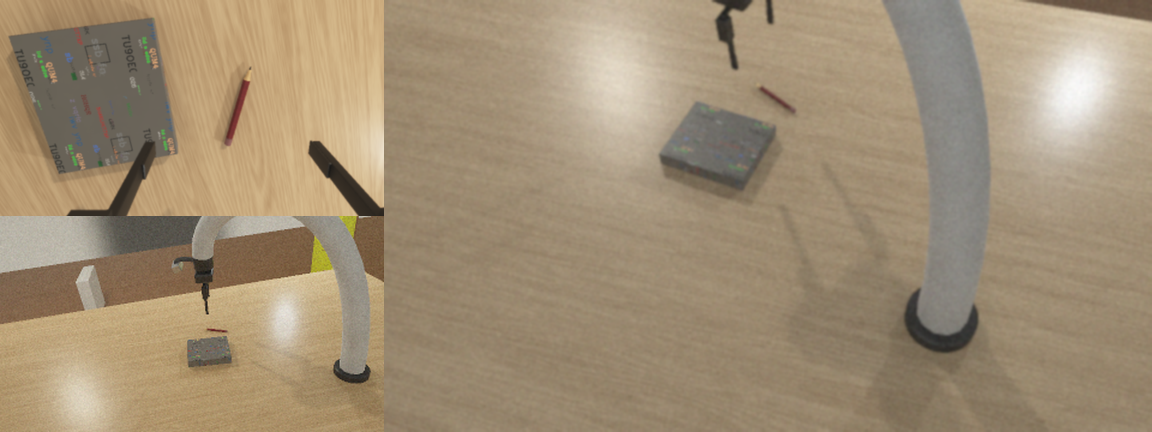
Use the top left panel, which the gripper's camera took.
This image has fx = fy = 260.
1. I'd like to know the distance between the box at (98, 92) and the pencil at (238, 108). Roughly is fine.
About 0.14 metres, straight-line.
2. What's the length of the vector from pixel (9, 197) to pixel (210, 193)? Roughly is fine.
Just about 0.22 metres.
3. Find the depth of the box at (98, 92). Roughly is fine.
I'd say 0.25 metres.
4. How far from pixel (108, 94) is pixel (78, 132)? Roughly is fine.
About 0.05 metres apart.
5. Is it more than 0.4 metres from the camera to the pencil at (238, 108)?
nope
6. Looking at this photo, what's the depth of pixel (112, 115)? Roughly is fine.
0.26 metres.
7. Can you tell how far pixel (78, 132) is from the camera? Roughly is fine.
It's roughly 0.26 metres from the lens.
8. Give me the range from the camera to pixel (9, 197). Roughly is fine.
I'd say 0.30 metres.
